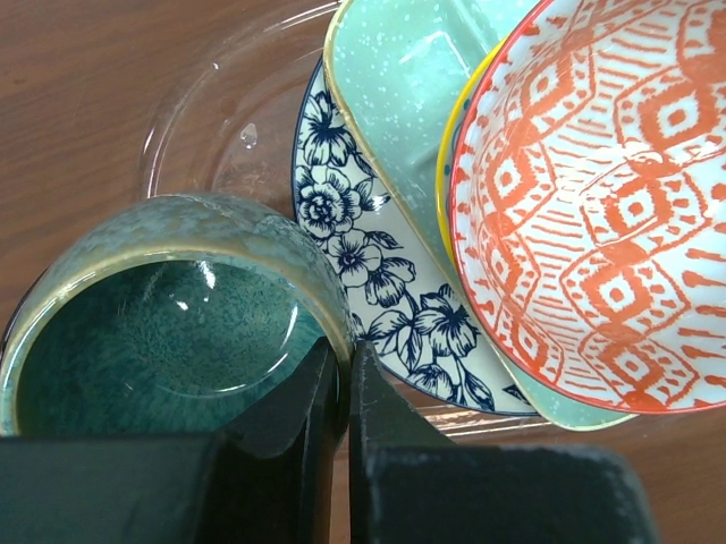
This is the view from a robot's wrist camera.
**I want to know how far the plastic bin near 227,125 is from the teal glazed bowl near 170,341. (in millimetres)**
146 mm

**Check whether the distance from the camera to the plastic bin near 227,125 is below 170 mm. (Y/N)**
N

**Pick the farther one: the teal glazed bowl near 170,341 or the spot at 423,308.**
the spot at 423,308

